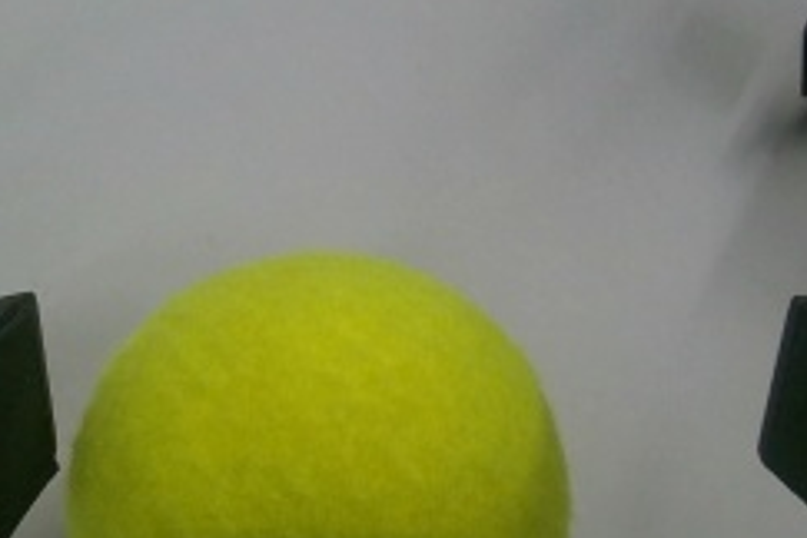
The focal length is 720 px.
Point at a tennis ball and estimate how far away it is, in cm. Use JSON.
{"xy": [317, 509], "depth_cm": 6.9}
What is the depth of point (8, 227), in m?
0.141
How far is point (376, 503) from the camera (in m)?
0.070
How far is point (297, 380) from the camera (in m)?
0.074
